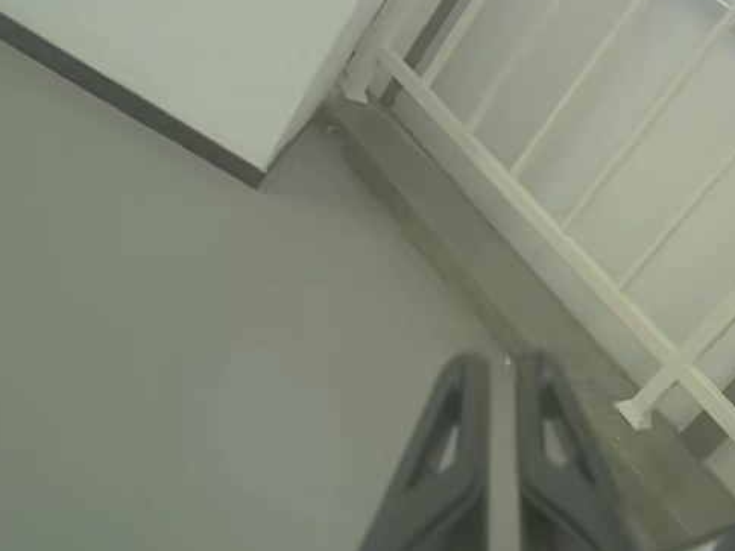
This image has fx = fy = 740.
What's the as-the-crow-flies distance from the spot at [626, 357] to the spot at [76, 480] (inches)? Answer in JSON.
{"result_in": 38.6}
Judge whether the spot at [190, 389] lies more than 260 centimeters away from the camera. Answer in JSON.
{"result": false}
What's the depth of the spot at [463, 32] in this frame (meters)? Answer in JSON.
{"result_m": 1.558}
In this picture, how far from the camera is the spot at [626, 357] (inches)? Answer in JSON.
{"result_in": 55.3}
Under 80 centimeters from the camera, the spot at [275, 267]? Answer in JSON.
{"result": false}
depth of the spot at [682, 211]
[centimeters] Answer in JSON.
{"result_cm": 133.4}
